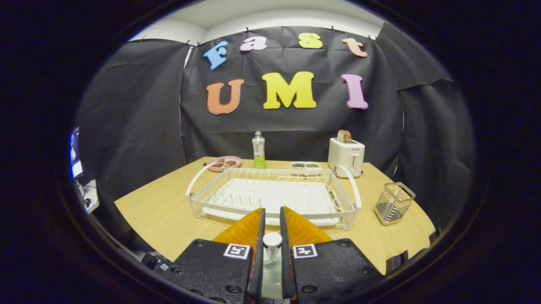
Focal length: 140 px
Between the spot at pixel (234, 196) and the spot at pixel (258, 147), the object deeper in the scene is the spot at pixel (258, 147).
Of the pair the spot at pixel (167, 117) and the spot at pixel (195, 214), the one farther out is the spot at pixel (167, 117).
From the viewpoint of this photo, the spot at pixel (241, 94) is 85.8 centimeters away.
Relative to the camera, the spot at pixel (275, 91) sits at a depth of 83.2 centimeters.
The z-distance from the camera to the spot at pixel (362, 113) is 75.8 centimeters.
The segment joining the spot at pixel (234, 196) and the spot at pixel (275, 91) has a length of 78.8 centimeters.
